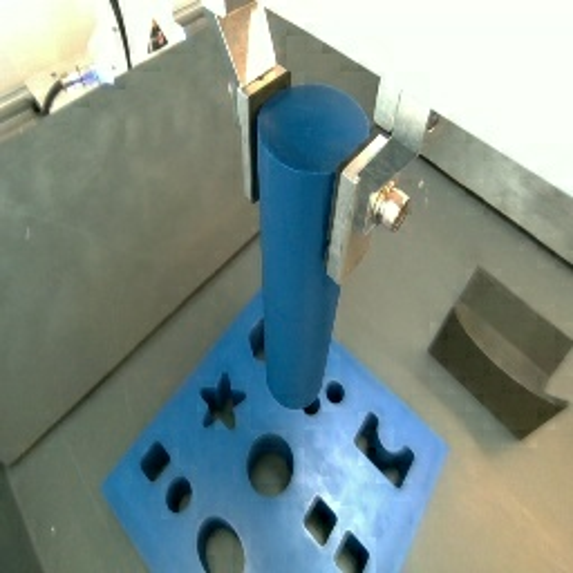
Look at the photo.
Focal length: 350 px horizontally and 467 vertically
Q1. Where in the image do you see the flat blue block, and how far from the camera (in meters)? Answer 'null' if you can't see it.
A1. (202, 482), 0.311 m

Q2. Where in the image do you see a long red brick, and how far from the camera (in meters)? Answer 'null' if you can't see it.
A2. null

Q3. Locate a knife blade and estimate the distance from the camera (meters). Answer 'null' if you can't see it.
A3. null

